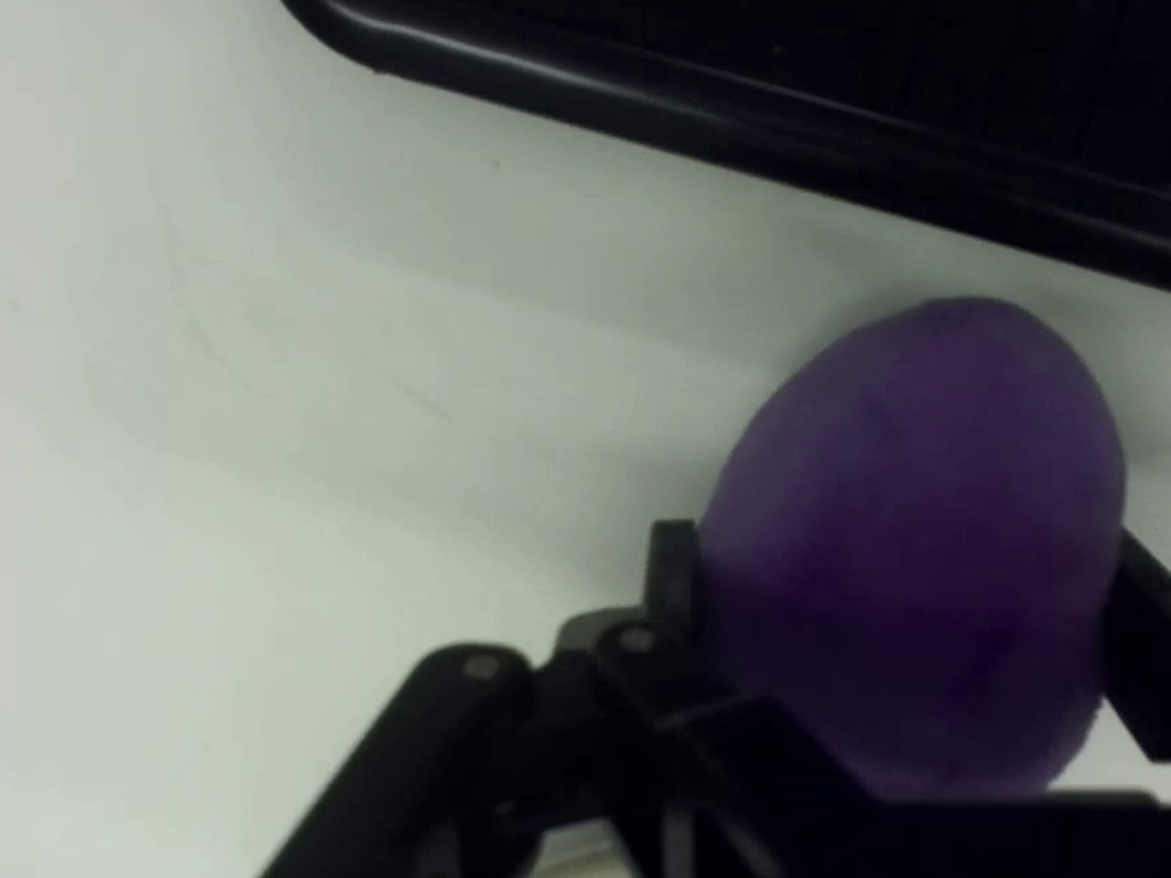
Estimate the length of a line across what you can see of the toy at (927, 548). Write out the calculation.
Actual size ~ 6.1 cm
Edge pixels: (703, 548), (1117, 548)
Size in pixels = 1117 - 703 = 414 px
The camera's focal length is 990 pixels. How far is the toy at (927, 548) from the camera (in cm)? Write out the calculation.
Distance = focal length * actual size / size in pixels = 990 * 6.1 / 414 = 14.6 cm
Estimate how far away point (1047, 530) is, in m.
0.140
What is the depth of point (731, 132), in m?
0.168
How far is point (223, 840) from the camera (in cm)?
20.1
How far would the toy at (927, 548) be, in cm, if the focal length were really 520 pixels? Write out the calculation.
Distance = focal length * actual size / size in pixels = 520 * 6.1 / 414 = 7.7 cm
